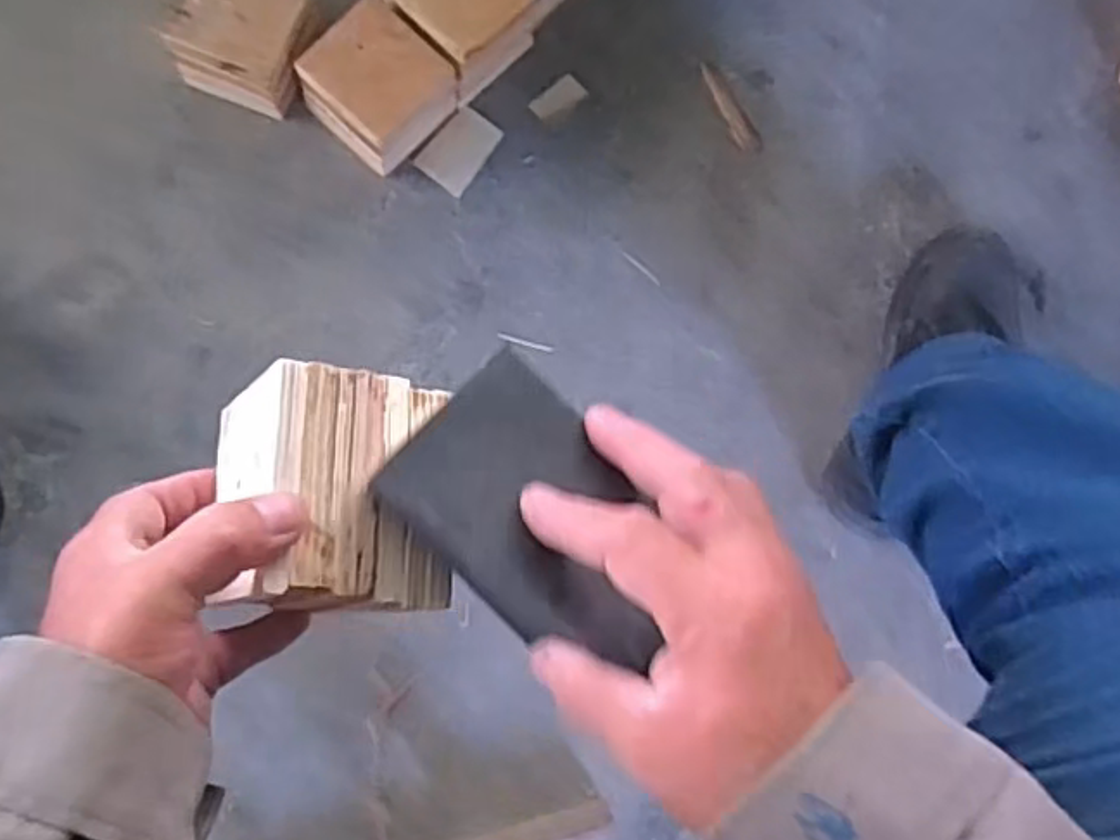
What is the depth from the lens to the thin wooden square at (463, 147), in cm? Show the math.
Opposite edges: (487, 118), (434, 183)
Real size parallel to the image plane ~ 7.1 cm
Size in the image = sqrt((487 - 434)**2 + (183 - 118)**2) = 84 px
Focal length ~ 980 px
Distance from the camera = focal length * real size / size in the image = 980 * 7.1 / 84 = 82.8 cm
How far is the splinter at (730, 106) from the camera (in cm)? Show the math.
Opposite edges: (703, 62), (753, 150)
Real size parallel to the image plane ~ 8.9 cm
Size in the image = sqrt((753 - 703)**2 + (150 - 62)**2) = 101 px
Distance from the camera = focal length * real size / size in the image = 980 * 8.9 / 101 = 86.4 cm
